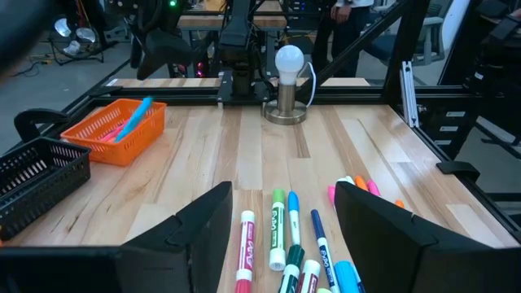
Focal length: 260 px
To bring the fingertips to the blue marker seen at (315, 216), the gripper must move 6 cm right, 15 cm down and 20 cm forward.
In the gripper frame, the vertical correction needed to align with the light green marker seen at (278, 252) is 16 cm down.
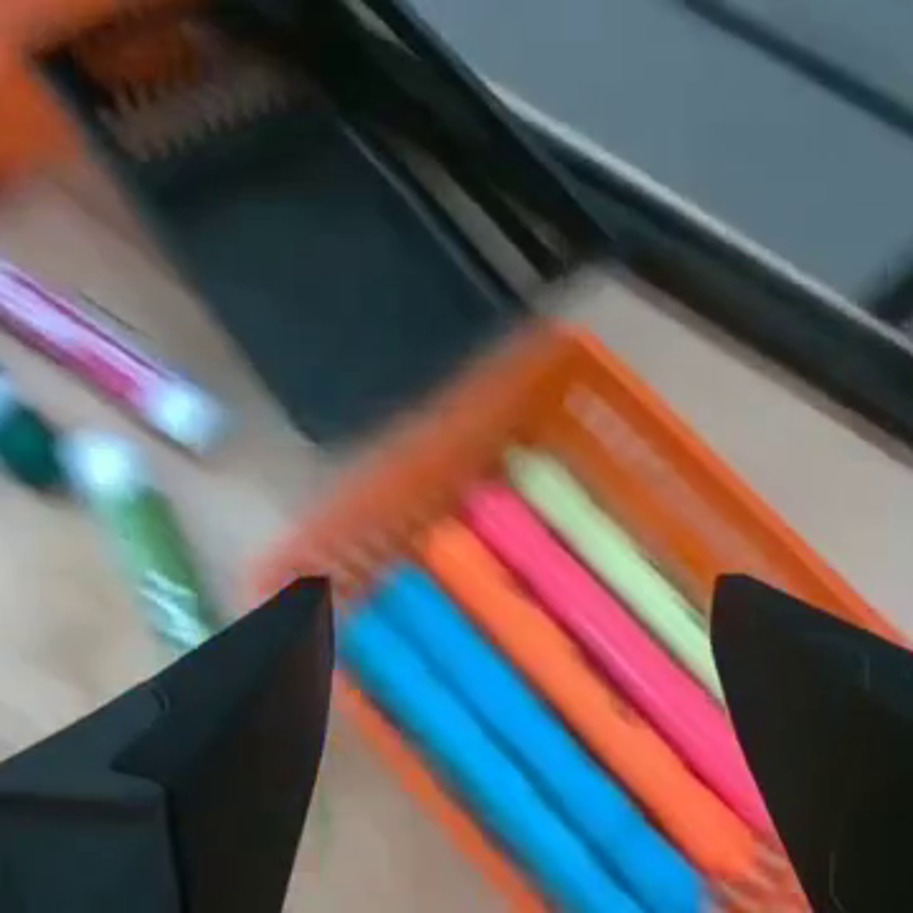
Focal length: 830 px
To bring the fingertips to the orange marker seen at (675, 797), the gripper must move 5 cm right, 10 cm down and 8 cm forward.
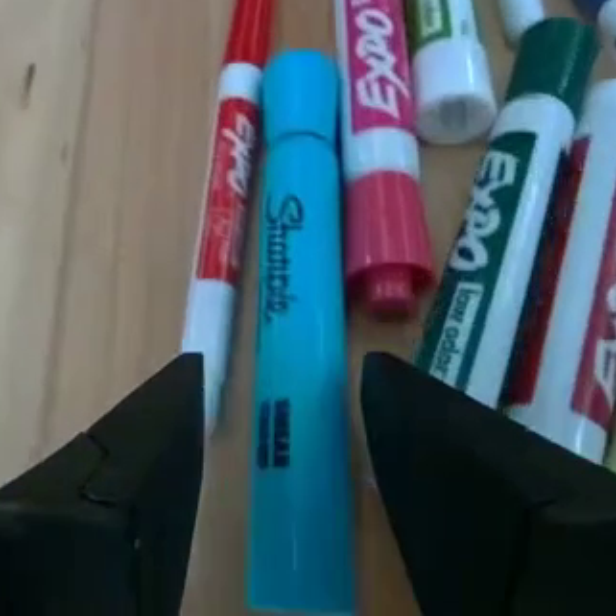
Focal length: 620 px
To bring the fingertips to the blue marker seen at (298, 570), the gripper must move 0 cm right, 2 cm down and 2 cm back.
